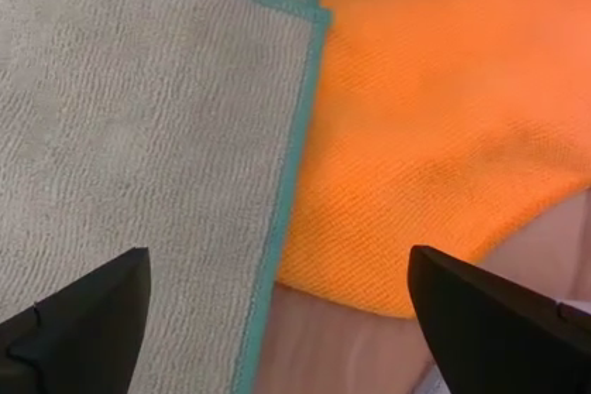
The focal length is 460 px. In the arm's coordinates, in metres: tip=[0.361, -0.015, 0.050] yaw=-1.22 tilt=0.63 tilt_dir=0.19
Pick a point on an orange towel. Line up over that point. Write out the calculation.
Orange towel: pixel (505, 81)
Spot straight below the gripper: (253, 285)
Error right in the image ≈ 0.095 m
Error up in the image ≈ 0.075 m
Image right, in the arm's axes = (cos(yaw), sin(yaw)) = (cos(-1.22), sin(-1.22)) = (0.344, -0.939)
Image up, in the arm's axes = (-sin(yaw), cos(yaw)) = (0.939, 0.344)
Move = error right * image right + error up * image up = 0.095 * (0.344, -0.939) + 0.075 * (0.939, 0.344) = (0.103, -0.063) m
Goal = tip + move = (0.361, -0.015) + (0.103, -0.063) = (0.464, -0.078) m
Length of the move = sqrt(0.103^2 + (-0.063)^2) = 0.121 m
Lined up before moving (within 0.02 m)? 0.121 >= 0.02, so no
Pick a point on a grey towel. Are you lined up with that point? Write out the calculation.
Grey towel: pixel (47, 86)
Spot straight below the gripper: (253, 285)
Error right in the image ≈ -0.079 m
Error up in the image ≈ 0.073 m
Image right, in the arm's axes = (cos(yaw), sin(yaw)) = (cos(-1.22), sin(-1.22)) = (0.344, -0.939)
Image up, in the arm's axes = (-sin(yaw), cos(yaw)) = (0.939, 0.344)
Move = error right * image right + error up * image up = -0.079 * (0.344, -0.939) + 0.073 * (0.939, 0.344) = (0.041, 0.099) m
Goal = tip + move = (0.361, -0.015) + (0.041, 0.099) = (0.402, 0.084) m
Length of the move = sqrt(0.041^2 + 0.099^2) = 0.107 m
Lined up (within 0.02 m)? 0.107 >= 0.02, so no
